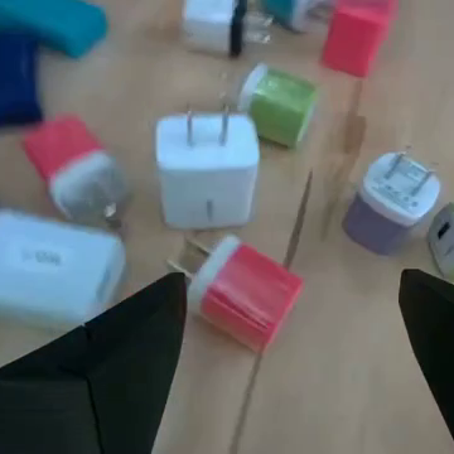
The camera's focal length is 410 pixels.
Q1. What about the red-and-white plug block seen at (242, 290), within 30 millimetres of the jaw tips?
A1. no

